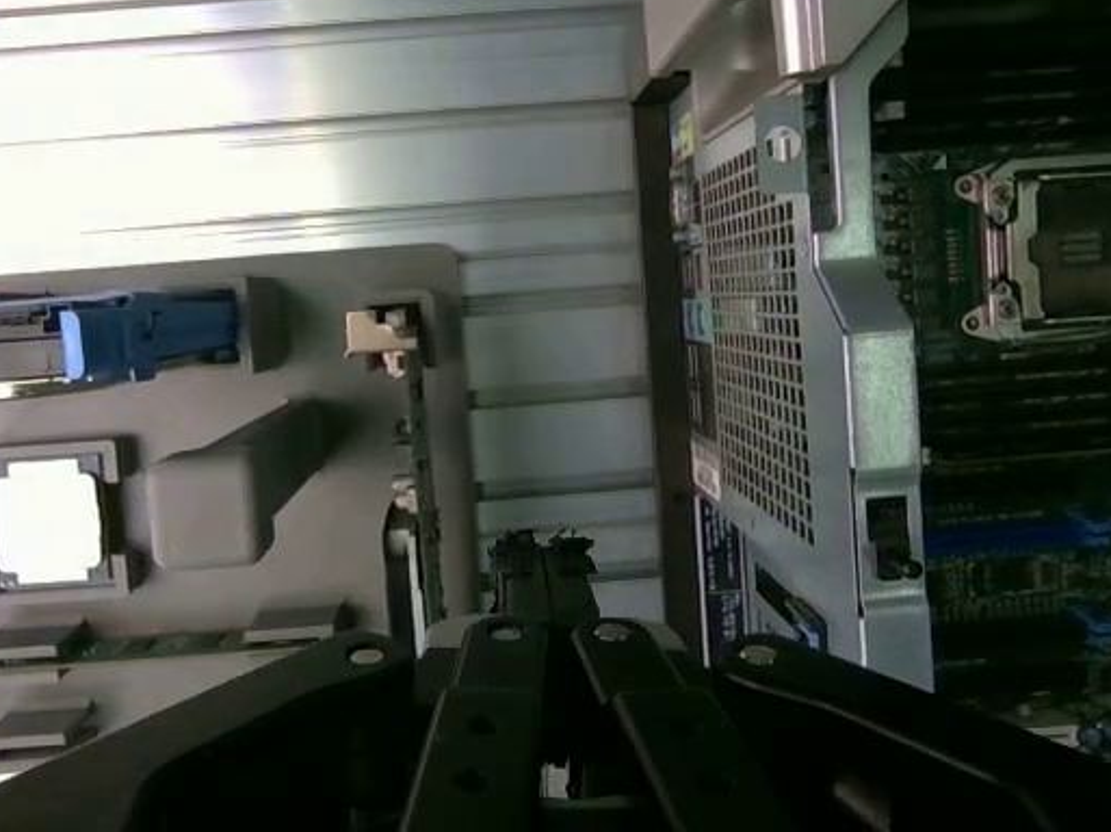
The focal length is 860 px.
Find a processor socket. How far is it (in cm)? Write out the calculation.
Pixel: (1081, 230)
Edge pixels: (1069, 156), (1077, 329)
Span in the image = √((1077 − 1069)² + (329 − 156)²) = 173 px
True span ≈ 7.1 cm
Distance = focal length × true span / span in the image = 860 × 7.1 / 173 = 35.3 cm
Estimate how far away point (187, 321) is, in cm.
26.9
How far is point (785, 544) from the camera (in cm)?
24.8
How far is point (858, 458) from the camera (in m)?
0.198
